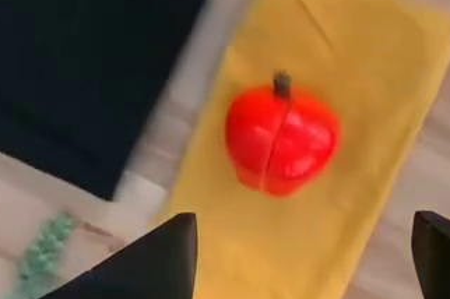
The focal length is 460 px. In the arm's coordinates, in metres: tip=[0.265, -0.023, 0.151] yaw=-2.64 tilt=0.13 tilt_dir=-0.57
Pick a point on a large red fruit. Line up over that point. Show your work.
Large red fruit: at (281, 134)
Where the gripper would land: (303, 133)
Offset right in the image ≈ -0.011 m
Offset up in the image ≈ -0.001 m
Image right, in the arm's axes = (cos(yaw), sin(yaw)) = (cos(-2.64), sin(-2.64)) = (-0.877, -0.481)
Image up, in the arm's axes = (-sin(yaw), cos(yaw)) = (0.481, -0.877)
Move = offset right · image right + offset up · image up = -0.011 · (-0.877, -0.481) + (-0.001) · (0.481, -0.877) = (0.009, 0.006) m
New position = tip + move = (0.265, -0.023) + (0.009, 0.006) = (0.274, -0.017) m
Distance to move = √(0.009² + 0.006²) = 0.011 m
Lined up to begin with (within 0.02 m)? 0.011 < 0.02, so yes
